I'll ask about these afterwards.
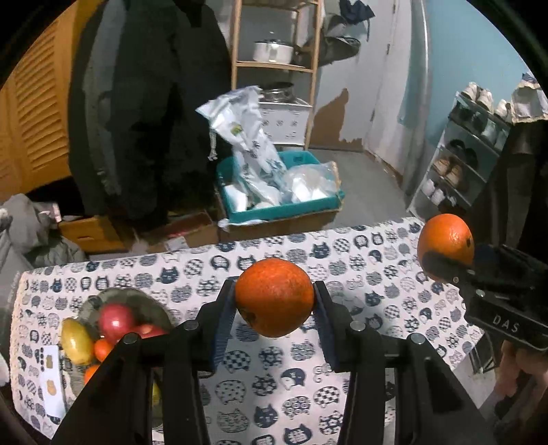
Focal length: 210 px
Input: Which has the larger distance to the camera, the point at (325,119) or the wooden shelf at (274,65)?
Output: point at (325,119)
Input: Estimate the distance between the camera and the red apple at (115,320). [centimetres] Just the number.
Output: 22.5
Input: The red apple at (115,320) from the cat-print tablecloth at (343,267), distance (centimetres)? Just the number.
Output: 42.2
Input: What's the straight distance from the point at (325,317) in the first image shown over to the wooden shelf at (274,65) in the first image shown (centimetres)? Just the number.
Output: 76.7
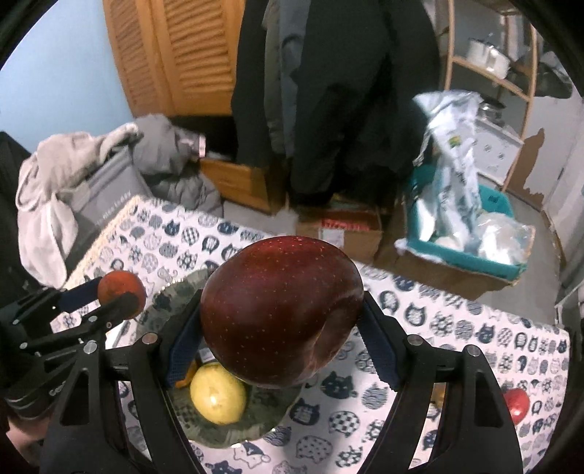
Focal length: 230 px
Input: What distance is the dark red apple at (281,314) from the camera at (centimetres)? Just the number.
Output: 7.5
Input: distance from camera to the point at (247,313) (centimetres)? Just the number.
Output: 7.7
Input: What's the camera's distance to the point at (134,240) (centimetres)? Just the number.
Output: 40.1
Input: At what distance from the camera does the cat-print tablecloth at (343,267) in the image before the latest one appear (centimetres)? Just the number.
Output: 40.8
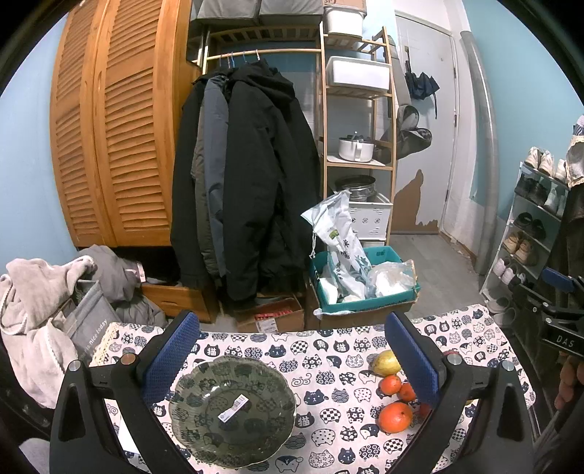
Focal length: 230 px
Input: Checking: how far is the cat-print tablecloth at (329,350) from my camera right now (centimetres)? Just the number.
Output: 46.2
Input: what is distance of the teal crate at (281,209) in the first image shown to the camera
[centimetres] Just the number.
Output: 54.1
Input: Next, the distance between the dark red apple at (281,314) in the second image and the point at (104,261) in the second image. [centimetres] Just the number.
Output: 48.8
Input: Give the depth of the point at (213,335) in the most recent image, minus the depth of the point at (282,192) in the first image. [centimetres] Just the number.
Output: -10.1
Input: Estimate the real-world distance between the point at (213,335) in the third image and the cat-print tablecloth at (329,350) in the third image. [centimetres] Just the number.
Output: 28.0
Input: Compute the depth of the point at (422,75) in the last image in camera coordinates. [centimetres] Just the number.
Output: 99.3
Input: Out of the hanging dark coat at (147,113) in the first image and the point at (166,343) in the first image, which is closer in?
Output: point at (166,343) in the first image
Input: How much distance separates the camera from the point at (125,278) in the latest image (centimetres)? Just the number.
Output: 69.1
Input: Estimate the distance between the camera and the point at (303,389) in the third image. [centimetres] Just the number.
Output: 37.5
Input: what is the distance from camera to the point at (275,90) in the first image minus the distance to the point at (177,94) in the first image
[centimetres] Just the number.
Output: 28.6
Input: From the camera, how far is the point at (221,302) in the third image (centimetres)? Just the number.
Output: 101.4
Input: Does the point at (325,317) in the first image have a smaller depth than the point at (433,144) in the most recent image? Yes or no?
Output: yes
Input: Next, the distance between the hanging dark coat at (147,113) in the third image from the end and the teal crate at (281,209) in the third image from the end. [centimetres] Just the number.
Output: 41.6
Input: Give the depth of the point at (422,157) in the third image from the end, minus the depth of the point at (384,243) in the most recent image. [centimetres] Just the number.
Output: 24.7
